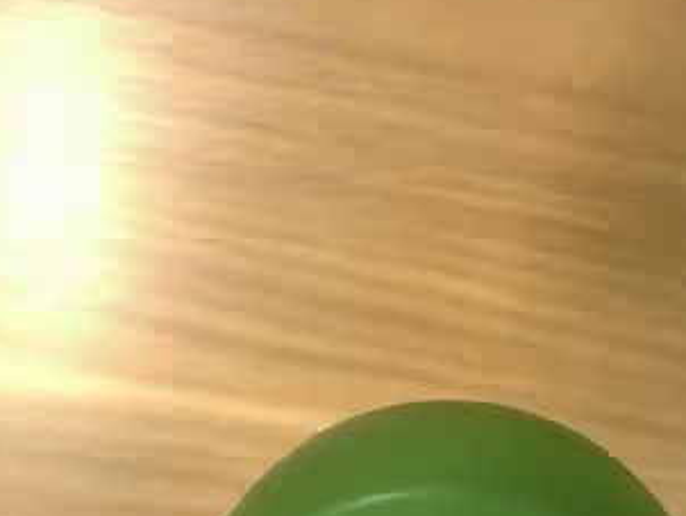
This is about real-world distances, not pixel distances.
- straight-line distance point (419, 137) to point (146, 476): 3.9in
- distance camera to point (573, 269): 6.9in
- camera range to point (419, 137): 6.8in
- distance camera to point (478, 446): 3.2in
- measured depth of point (346, 362): 7.4in
- depth reading for point (146, 476): 8.0in
